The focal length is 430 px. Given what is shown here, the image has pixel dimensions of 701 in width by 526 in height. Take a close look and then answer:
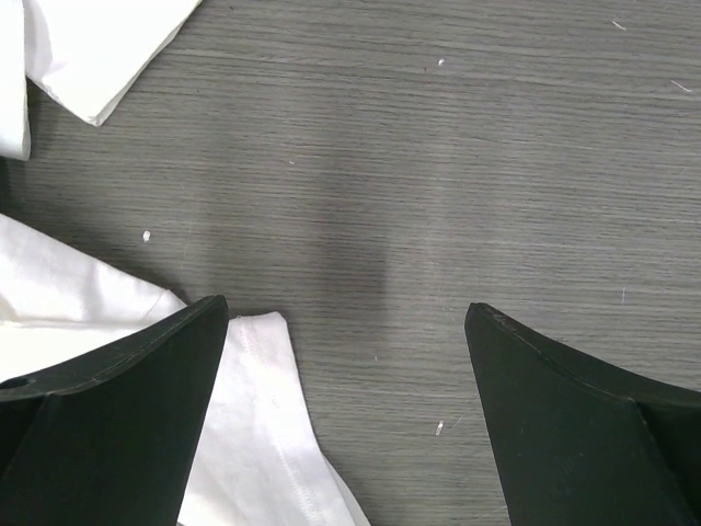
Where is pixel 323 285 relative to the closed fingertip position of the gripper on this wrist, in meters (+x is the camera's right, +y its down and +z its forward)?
(-0.012, -0.006, 0.074)

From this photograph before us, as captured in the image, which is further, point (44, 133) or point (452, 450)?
point (452, 450)

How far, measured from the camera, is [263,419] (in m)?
0.220

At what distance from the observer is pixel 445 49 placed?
216mm

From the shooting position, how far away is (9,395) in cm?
6.5

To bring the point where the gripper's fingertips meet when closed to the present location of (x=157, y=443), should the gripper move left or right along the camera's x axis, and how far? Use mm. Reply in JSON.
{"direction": "left", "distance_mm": 43}

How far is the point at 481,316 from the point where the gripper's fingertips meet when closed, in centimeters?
4.6

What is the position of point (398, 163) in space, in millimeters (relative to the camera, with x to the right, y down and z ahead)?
(24, -51, 220)

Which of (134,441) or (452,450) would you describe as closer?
(134,441)

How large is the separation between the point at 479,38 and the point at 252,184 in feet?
0.449

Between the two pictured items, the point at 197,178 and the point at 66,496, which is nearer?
the point at 66,496

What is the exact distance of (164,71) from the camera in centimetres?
20.8

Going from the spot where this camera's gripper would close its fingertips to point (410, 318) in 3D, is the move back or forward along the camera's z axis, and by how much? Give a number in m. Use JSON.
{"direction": "forward", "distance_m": 0.079}

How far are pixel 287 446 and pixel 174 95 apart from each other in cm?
18.6

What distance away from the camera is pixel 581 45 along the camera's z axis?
8.67 inches

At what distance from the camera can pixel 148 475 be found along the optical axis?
0.313ft

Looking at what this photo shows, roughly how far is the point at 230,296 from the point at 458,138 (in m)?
0.143

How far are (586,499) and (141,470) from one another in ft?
0.294

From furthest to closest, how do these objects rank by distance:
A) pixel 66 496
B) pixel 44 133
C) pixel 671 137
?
pixel 671 137, pixel 44 133, pixel 66 496

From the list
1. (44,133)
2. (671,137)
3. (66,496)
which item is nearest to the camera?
(66,496)

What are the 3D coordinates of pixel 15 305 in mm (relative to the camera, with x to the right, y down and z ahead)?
(-137, 17, 173)

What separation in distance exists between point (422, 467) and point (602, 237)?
0.161m

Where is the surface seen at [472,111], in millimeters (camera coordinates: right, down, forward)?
(62, -78, 220)

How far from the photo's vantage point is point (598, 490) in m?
0.073

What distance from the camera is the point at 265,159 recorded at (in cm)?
21.5

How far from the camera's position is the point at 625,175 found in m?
0.229

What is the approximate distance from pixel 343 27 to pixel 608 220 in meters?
0.172
